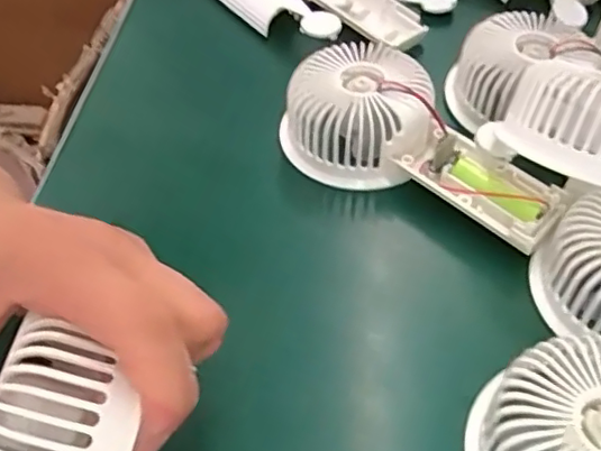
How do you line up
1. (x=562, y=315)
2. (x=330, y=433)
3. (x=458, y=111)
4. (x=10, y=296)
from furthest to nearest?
(x=330, y=433) > (x=458, y=111) > (x=562, y=315) > (x=10, y=296)

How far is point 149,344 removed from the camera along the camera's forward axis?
0.184 metres

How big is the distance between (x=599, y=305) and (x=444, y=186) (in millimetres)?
96

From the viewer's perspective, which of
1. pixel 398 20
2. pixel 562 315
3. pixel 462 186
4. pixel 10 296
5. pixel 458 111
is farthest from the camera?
pixel 398 20

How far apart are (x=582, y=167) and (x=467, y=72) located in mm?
127

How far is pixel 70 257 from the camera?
0.651 feet

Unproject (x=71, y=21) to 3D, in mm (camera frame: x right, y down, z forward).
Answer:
(-282, -252, 819)

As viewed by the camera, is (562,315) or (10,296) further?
(562,315)

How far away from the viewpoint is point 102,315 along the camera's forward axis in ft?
0.615

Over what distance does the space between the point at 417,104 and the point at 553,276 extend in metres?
0.114

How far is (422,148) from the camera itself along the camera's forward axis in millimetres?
353

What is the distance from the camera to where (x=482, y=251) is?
0.322 metres

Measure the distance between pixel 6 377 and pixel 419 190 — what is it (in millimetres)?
214

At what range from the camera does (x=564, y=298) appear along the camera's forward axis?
28.4 centimetres

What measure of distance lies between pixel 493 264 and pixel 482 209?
1.14 inches

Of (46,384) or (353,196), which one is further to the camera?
(353,196)

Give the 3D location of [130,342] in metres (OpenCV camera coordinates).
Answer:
(-0.048, 0.033, 0.185)

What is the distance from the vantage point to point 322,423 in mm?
507

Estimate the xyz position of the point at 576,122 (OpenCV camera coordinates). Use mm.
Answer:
(128, -47, 292)

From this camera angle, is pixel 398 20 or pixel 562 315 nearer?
pixel 562 315

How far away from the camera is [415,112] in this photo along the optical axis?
340 millimetres

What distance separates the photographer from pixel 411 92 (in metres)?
0.342

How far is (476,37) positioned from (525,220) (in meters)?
0.131
